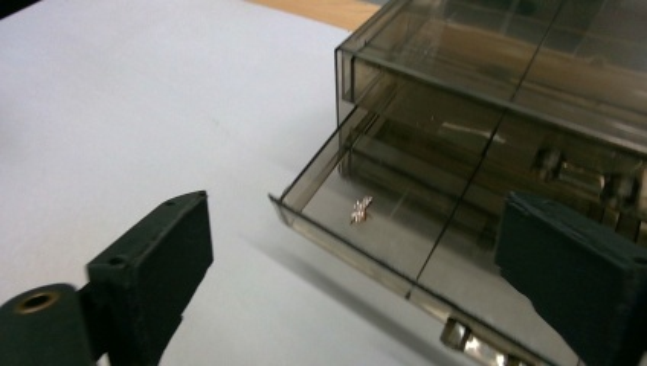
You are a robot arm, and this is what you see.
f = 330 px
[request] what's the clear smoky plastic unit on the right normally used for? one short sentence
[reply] It's normally used for storing and organizing small items.
[request] Which is at a greater distance from the camera, the spot at pixel x=199, y=349 or the spot at pixel x=170, y=197?
[reply] the spot at pixel x=170, y=197
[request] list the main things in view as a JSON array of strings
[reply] ["smoky transparent plastic drawer unit", "small shiny metallic trinket", "white tabletop", "black gripper fingers"]
[request] Judging from the image, how far is the spot at pixel x=437, y=313 from the small trinket near x=362, y=211? Use inches.
[reply] 3.7 inches
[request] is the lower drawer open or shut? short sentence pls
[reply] The lower drawer is pulled open.
[request] Next: the small trinket near x=362, y=211 or the spot at pixel x=458, y=308, which is closer to the camera?
[reply] the spot at pixel x=458, y=308
